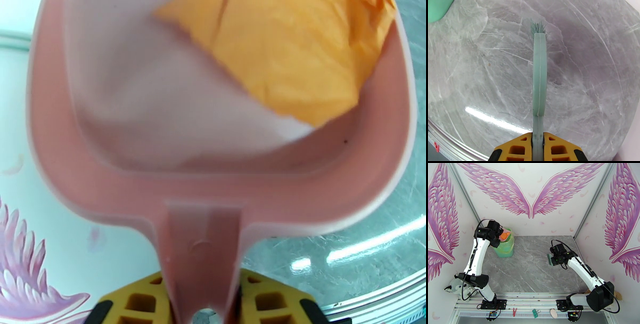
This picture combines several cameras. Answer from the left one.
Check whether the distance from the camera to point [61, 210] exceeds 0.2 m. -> Yes
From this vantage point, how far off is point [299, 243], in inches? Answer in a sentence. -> From where the picture was taken, point [299, 243] is about 14.6 in away.
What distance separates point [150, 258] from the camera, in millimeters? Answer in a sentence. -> The distance between the lens and point [150, 258] is 471 mm.
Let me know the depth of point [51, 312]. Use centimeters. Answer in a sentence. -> The estimated depth of point [51, 312] from the camera is 23.2 cm.
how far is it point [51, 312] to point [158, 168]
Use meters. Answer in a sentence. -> distance from point [51, 312] to point [158, 168] is roughly 0.371 m
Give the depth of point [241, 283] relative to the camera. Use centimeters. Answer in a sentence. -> The camera sees point [241, 283] at a depth of 7.5 cm.
